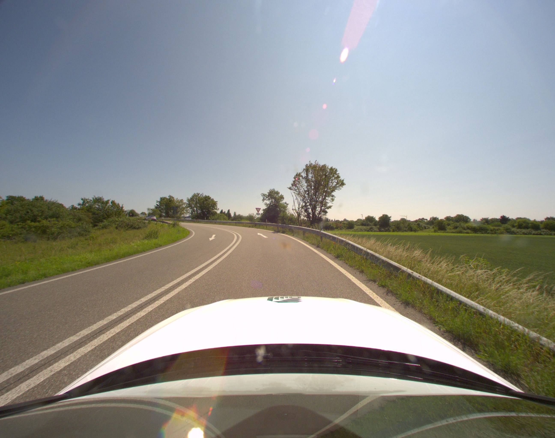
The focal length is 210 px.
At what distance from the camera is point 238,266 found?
6591 millimetres

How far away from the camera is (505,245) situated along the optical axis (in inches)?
1238

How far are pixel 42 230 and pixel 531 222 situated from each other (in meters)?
131

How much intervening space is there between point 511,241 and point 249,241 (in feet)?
171

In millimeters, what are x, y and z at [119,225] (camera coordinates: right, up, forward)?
(-26635, -1184, 34132)

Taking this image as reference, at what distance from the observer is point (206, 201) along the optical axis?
5602 cm

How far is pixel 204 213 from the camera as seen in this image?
5584 centimetres

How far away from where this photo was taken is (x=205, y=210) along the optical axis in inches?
2226

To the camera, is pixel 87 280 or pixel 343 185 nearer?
pixel 87 280

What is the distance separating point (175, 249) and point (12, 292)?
629cm

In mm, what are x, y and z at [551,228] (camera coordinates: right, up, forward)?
(98165, -3673, 75393)

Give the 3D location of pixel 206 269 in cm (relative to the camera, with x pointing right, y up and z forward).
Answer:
(-227, -155, 634)

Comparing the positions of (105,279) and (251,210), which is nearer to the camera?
(105,279)

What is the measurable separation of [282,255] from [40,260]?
29.4 feet

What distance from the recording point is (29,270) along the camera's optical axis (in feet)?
21.6

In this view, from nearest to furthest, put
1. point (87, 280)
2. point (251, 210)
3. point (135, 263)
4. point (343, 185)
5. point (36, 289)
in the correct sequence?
point (36, 289) < point (87, 280) < point (135, 263) < point (343, 185) < point (251, 210)

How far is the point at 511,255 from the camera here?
21808 mm

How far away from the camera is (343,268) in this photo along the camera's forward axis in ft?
19.8

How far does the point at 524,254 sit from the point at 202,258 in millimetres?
32770

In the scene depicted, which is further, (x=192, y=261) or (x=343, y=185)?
(x=343, y=185)

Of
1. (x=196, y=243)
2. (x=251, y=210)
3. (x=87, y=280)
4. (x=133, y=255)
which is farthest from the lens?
(x=251, y=210)

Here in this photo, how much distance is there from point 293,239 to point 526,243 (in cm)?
4757

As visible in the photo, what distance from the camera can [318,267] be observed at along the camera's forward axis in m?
6.30
